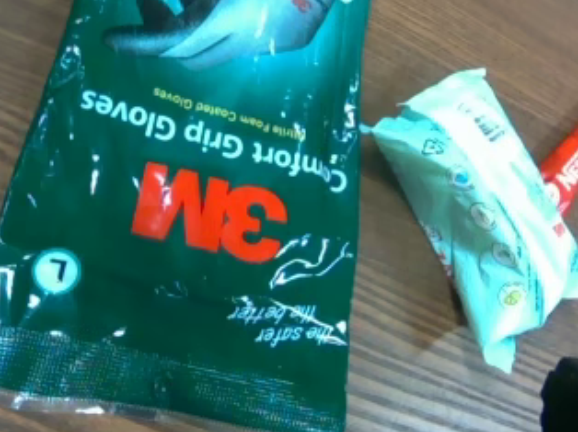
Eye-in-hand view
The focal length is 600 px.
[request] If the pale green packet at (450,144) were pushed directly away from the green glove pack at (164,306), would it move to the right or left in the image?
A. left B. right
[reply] B. right
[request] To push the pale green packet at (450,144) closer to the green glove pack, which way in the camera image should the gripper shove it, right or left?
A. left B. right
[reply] A. left
